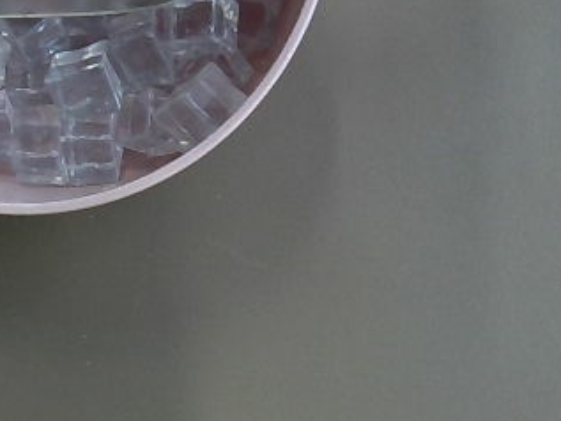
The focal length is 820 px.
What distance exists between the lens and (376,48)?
36.4cm

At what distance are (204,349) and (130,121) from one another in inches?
4.20

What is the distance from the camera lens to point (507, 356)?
13.82 inches

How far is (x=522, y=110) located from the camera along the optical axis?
361 millimetres

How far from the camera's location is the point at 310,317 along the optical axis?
0.352 m

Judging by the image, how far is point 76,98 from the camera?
11.96 inches

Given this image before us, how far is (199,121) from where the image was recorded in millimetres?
296

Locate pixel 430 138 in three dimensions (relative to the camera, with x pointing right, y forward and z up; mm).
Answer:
(64, 360, 30)

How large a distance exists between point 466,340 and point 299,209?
0.089 meters

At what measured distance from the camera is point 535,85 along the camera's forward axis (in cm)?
36.2

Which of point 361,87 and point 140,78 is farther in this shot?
point 361,87

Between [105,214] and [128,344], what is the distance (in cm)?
5.8

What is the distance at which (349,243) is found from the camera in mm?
356

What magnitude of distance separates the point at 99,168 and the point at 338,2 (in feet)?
0.430

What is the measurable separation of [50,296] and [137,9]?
0.451 feet

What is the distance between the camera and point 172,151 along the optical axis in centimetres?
30.3

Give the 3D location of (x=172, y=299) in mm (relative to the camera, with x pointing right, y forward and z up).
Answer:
(-47, 353, -39)

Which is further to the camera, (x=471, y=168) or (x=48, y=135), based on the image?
(x=471, y=168)

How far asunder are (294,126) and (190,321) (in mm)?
96

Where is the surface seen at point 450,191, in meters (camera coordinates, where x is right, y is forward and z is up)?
(0.072, 0.358, 0.008)
